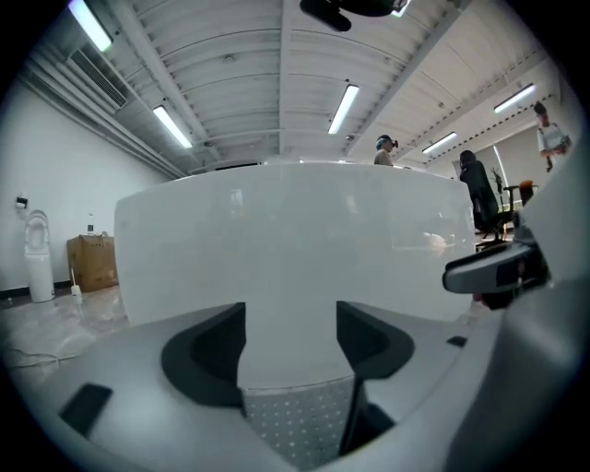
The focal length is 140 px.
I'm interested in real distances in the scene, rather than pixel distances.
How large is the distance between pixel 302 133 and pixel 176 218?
342.2 centimetres

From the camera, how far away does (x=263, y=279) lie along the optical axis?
11.54 inches

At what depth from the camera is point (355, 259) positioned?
1.018 feet

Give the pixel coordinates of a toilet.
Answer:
(37, 244)

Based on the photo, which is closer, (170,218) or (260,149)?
(170,218)

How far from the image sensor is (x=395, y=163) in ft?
12.13

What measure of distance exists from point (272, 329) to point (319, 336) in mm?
119

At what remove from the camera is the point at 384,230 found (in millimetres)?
316

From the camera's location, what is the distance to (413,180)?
12.61 inches

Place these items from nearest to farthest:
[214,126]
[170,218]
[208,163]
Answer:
[170,218] < [214,126] < [208,163]

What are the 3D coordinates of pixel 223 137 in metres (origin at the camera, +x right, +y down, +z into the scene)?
(-1.568, -2.182, 2.503)

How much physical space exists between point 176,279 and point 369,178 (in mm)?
542

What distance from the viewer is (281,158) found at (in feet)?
10.93

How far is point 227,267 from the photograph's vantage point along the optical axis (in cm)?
28.6

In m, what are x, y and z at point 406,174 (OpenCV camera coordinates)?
(0.321, -0.178, 0.318)

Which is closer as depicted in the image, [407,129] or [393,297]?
[393,297]

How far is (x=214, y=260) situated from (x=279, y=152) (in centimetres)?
370.5

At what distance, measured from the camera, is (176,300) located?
0.27m
